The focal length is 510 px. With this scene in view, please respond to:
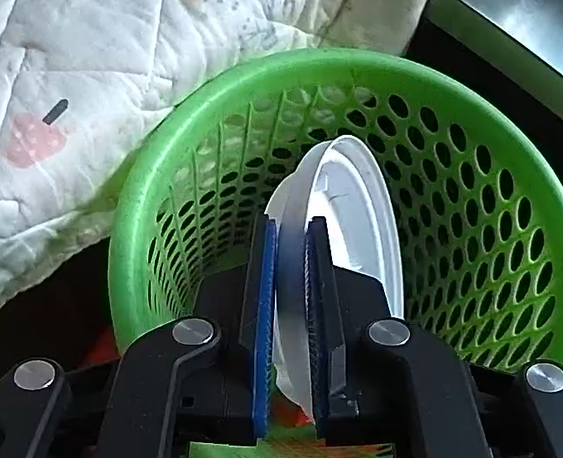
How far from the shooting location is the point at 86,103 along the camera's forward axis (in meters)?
0.21

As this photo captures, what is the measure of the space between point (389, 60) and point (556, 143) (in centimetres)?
15.0

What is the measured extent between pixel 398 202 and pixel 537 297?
0.14 meters

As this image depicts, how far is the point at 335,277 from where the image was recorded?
0.333 feet

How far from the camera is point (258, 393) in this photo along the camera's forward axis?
0.08 metres

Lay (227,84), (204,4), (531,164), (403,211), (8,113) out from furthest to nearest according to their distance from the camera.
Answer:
(403,211), (531,164), (227,84), (204,4), (8,113)

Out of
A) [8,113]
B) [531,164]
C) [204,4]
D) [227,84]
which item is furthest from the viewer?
[531,164]

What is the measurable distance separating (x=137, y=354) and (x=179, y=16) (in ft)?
0.66

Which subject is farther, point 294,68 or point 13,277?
point 294,68

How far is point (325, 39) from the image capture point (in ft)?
1.06

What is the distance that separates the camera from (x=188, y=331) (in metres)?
0.09

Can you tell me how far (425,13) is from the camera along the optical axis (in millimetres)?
323

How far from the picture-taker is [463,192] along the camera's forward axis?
1.145 feet

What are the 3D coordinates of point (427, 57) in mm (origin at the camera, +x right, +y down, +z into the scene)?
(108, -122, 348)

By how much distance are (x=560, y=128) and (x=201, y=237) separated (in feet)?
0.90

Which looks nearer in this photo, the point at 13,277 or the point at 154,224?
the point at 13,277

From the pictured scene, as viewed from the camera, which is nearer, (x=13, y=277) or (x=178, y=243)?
(x=13, y=277)

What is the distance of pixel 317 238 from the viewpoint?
11.4 cm

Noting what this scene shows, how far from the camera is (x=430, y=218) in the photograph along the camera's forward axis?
39.2 cm

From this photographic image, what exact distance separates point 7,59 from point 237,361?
0.635ft

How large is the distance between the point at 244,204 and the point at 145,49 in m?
0.19

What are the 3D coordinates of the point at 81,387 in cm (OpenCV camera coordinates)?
(-3.4, 2.9, 8.1)

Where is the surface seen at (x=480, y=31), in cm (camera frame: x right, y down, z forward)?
(13.7, -12.9, 31.0)
